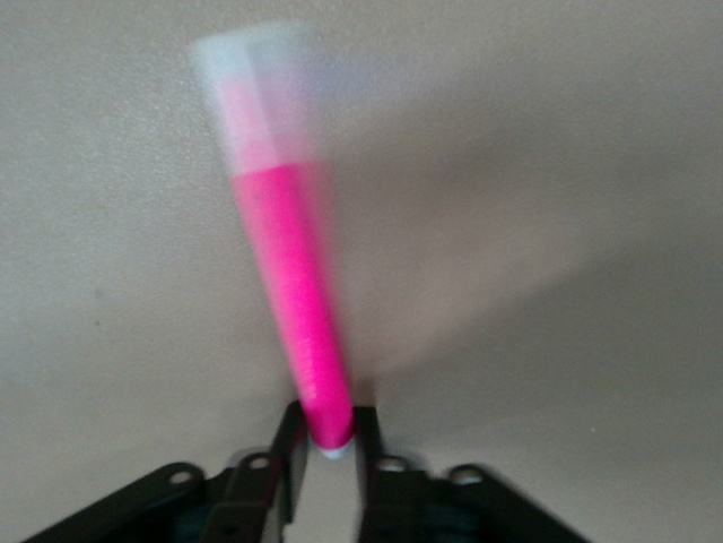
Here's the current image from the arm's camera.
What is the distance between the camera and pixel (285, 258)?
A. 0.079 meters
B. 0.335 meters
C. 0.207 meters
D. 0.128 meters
D
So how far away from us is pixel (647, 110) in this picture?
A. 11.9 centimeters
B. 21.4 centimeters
A
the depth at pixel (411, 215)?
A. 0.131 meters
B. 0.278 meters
A
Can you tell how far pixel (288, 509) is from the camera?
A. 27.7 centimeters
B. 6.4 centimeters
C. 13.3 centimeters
C
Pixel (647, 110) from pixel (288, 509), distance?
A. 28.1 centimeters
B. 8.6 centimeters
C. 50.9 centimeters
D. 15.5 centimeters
D
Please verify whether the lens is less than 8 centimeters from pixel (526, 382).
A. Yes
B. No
B
